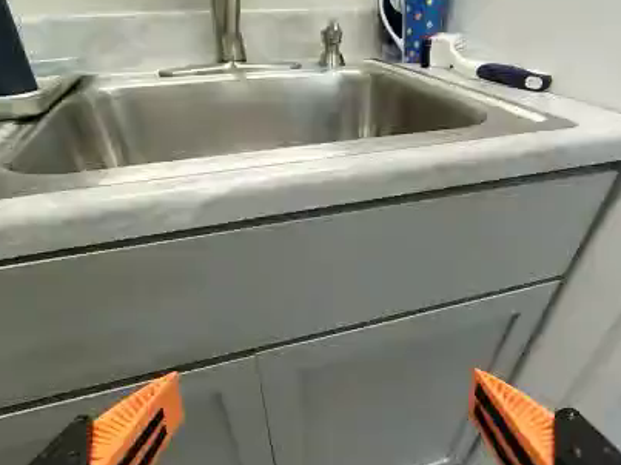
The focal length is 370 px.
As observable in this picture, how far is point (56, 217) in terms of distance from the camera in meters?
0.290

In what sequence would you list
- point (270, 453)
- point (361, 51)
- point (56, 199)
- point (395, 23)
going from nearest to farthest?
1. point (56, 199)
2. point (270, 453)
3. point (395, 23)
4. point (361, 51)

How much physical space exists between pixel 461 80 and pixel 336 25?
11.13 inches

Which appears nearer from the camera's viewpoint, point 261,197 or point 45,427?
point 261,197

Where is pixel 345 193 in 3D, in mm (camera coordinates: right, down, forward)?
(32, -33, 349)

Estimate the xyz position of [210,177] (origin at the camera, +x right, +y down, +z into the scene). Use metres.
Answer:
(-0.083, -0.043, 0.324)

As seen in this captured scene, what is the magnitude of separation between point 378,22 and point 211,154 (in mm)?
459

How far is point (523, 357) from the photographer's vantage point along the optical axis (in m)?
0.627

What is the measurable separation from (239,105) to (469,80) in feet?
1.306

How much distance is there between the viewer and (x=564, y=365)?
0.549 metres

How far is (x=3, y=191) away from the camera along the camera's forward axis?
311 millimetres

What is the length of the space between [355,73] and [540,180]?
45.3 centimetres

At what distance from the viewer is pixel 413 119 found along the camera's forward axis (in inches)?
25.52

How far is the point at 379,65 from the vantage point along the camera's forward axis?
30.08 inches

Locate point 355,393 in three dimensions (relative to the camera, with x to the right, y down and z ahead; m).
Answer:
(0.063, 0.227, 0.487)

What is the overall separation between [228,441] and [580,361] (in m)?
0.535

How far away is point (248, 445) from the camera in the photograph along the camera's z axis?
0.469 m

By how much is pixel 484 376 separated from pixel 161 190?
267 mm

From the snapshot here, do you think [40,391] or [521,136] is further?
[521,136]

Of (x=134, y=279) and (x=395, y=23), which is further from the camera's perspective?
(x=395, y=23)

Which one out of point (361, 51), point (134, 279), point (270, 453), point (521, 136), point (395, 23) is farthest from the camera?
point (361, 51)

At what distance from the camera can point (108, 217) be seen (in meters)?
0.298

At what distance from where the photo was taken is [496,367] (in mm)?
586
